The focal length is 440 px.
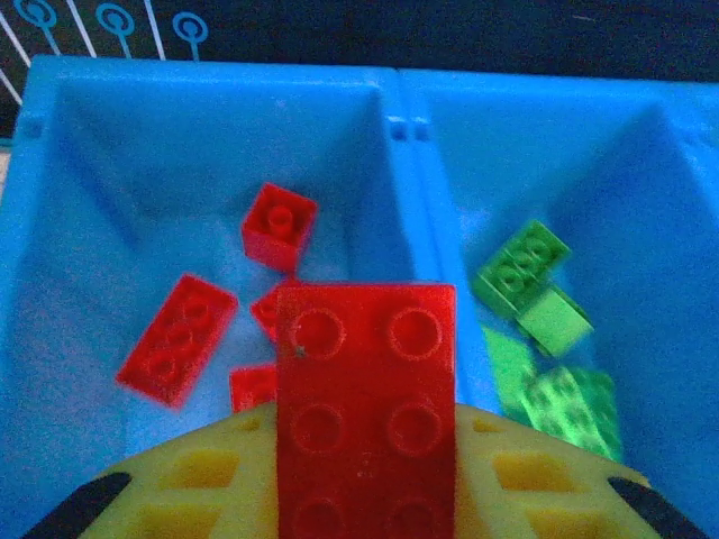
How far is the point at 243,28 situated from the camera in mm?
233

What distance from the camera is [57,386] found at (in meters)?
0.168

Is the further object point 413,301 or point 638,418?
point 638,418

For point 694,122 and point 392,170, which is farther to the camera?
point 694,122

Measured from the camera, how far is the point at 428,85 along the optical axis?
0.674ft

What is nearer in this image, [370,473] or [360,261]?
[370,473]

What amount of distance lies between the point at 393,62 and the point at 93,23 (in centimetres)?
16.2

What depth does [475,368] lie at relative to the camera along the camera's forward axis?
151 millimetres

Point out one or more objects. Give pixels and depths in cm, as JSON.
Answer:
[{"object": "red lego", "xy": [366, 393], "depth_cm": 7.3}]

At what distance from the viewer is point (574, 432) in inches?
8.43

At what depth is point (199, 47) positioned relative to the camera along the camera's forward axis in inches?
9.49

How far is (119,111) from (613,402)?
0.294 meters

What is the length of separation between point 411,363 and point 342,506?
0.087 ft

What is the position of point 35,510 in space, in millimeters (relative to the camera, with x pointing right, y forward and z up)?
(-113, 151, -84)

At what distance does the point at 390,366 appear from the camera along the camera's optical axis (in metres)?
0.073

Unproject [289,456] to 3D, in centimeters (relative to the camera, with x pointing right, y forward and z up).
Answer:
(-1.2, 7.2, -3.1)

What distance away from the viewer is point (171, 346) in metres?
0.223
